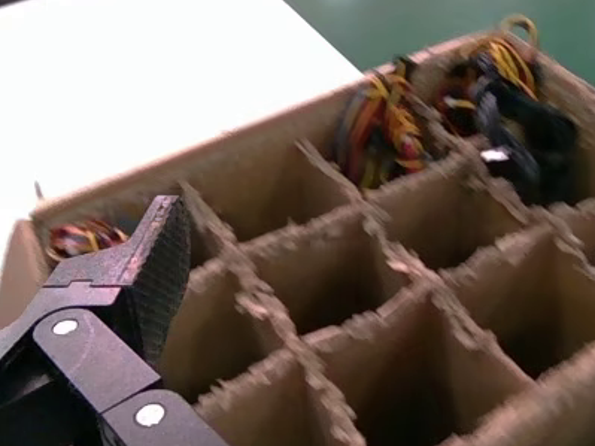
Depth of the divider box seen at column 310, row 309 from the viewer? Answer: ~45.5 centimetres.
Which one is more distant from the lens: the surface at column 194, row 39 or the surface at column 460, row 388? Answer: The surface at column 194, row 39.
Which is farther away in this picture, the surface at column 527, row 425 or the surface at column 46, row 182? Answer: The surface at column 46, row 182.
